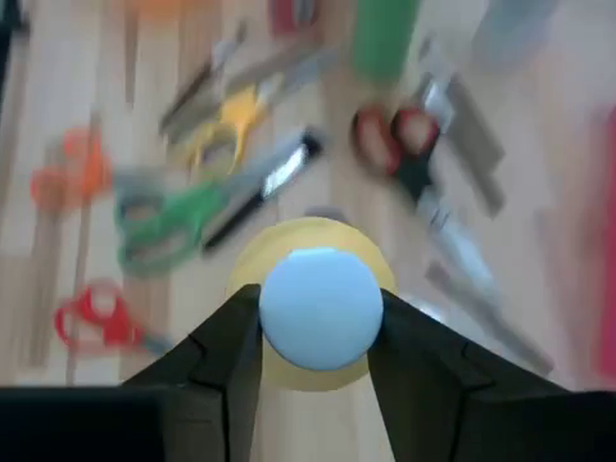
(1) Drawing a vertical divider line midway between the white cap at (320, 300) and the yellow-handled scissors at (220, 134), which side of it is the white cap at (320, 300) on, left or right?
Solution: right
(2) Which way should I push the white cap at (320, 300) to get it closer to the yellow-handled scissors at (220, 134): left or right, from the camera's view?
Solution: left
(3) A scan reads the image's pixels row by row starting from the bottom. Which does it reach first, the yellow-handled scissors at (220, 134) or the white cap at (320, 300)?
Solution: the white cap
